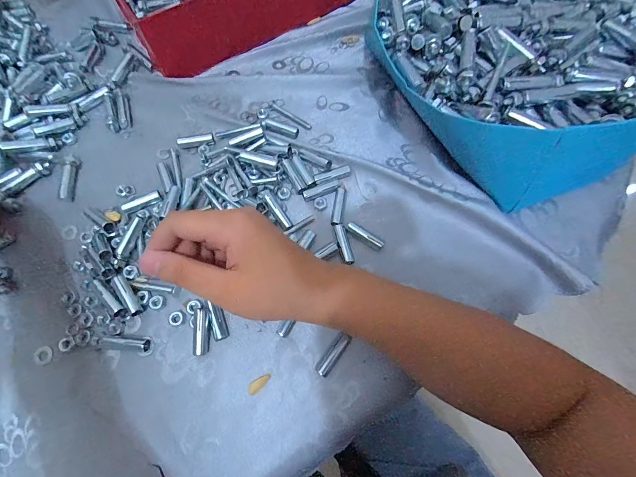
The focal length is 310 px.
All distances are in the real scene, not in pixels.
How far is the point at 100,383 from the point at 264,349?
140 millimetres

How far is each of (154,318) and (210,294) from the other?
0.413ft

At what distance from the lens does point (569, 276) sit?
28.1cm

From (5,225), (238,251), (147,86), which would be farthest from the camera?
(147,86)

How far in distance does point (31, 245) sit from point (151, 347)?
167 millimetres

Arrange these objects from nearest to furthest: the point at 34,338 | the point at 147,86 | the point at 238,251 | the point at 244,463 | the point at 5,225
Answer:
the point at 238,251 → the point at 244,463 → the point at 34,338 → the point at 5,225 → the point at 147,86

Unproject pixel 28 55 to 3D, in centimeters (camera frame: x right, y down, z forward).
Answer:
(-35.6, -22.4, 36.6)

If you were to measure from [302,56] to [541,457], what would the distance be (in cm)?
46.5

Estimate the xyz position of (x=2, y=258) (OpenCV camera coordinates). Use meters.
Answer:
(-0.310, 0.020, 0.284)

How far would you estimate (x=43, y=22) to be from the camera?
40.4 cm

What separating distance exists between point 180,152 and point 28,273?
18.8 centimetres

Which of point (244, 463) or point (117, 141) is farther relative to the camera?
point (117, 141)

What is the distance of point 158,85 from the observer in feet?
1.21

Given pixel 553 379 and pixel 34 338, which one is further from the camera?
pixel 34 338

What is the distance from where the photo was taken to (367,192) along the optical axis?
0.32 meters

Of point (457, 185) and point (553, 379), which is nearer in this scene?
point (553, 379)

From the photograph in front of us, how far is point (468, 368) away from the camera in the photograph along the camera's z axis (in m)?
0.26

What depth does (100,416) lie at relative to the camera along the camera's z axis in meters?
0.24

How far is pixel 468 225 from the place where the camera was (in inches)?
11.81

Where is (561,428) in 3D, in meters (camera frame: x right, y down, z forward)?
(0.178, 0.139, 0.229)

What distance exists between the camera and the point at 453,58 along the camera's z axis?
286 millimetres

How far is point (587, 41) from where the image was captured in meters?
0.28

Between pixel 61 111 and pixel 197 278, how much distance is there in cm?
32.2
